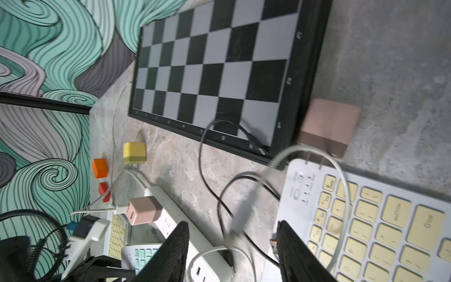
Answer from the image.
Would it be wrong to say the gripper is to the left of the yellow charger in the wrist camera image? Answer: yes
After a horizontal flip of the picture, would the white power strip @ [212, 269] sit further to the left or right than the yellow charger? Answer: left
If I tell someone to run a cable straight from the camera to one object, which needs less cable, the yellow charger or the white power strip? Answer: the white power strip
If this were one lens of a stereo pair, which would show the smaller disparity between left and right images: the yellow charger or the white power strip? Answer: the yellow charger
